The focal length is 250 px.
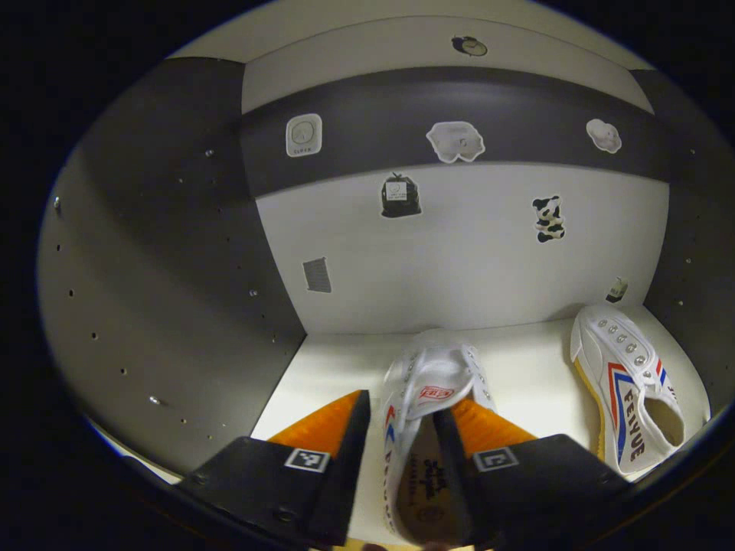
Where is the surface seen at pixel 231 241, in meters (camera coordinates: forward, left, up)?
(0.198, 0.125, 0.035)

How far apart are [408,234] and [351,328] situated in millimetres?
147

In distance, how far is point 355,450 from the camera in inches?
2.96

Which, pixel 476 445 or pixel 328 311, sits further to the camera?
pixel 328 311

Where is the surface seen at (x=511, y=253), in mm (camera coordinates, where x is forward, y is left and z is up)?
(200, -133, 24)

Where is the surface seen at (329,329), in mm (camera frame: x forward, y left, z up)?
(294, 48, -75)

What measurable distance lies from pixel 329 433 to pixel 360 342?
0.642 feet

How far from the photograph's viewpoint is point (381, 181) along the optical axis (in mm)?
187

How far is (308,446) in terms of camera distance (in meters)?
0.071

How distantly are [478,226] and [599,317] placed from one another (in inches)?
6.67

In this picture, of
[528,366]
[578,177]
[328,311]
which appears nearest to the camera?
[578,177]

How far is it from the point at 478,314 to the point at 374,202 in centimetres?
16.9

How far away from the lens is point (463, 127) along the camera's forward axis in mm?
148

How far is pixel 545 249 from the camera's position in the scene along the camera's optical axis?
0.189 meters

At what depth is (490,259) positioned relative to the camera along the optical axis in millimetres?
207

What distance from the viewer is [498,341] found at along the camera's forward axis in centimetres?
22.8

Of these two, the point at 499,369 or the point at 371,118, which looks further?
the point at 499,369

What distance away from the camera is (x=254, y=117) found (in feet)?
0.538

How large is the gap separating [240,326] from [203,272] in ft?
0.220

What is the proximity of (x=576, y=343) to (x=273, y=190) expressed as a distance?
341mm

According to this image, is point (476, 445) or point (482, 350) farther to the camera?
point (482, 350)

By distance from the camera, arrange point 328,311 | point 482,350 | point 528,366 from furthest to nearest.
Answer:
point 328,311
point 482,350
point 528,366

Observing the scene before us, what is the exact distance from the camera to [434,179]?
17.9 cm
